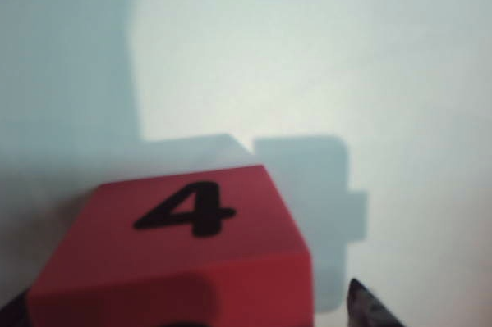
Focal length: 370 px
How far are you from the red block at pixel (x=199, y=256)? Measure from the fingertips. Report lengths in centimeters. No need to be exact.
Approximately 3 cm.

